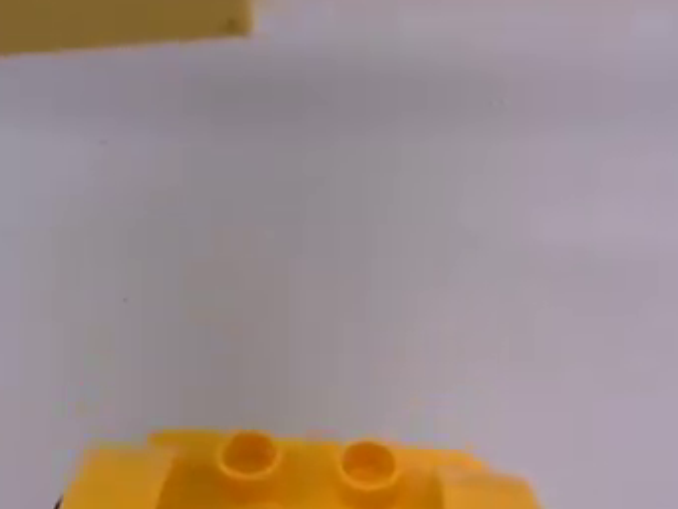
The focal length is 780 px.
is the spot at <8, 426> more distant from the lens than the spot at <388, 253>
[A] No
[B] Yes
[A]
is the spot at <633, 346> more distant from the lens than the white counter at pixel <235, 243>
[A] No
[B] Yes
[A]
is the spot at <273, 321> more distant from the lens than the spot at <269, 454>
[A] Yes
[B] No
[A]
